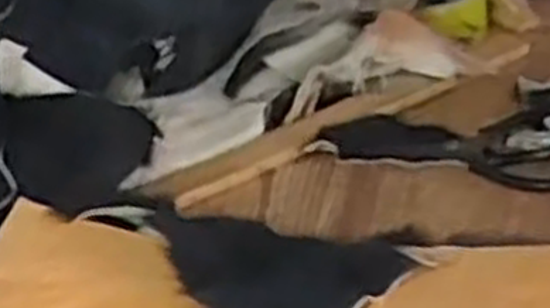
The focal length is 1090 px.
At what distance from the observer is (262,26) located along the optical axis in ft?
3.619

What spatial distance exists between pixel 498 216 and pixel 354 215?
11.9cm

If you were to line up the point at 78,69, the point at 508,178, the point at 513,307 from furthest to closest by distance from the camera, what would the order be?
the point at 78,69 > the point at 508,178 > the point at 513,307

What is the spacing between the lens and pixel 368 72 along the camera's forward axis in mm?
1035

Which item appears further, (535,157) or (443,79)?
(443,79)

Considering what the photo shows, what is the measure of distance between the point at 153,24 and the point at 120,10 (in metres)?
0.036

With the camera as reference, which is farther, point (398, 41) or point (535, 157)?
point (398, 41)

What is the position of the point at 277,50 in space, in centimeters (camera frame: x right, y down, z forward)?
(0.3, -10.0, 105.6)

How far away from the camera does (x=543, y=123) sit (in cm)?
94.1

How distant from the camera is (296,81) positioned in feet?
3.484

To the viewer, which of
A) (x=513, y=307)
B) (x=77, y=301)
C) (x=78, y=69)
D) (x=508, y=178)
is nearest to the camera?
(x=513, y=307)

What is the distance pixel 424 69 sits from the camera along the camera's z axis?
3.456 feet

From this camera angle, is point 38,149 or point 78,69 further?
point 78,69

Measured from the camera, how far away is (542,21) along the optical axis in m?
1.170

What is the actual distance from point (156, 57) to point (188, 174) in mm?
131

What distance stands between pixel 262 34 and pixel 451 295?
0.443 meters

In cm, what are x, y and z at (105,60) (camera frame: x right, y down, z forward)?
(-15.6, -8.7, 102.7)

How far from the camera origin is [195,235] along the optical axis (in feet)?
2.695

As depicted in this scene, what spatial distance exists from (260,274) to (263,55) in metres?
0.330

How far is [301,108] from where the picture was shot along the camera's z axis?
1.037 meters

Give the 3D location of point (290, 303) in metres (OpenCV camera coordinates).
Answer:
(0.011, 0.104, 0.761)

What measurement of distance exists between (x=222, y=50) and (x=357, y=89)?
14.7 centimetres

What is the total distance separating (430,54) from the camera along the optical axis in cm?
106.8
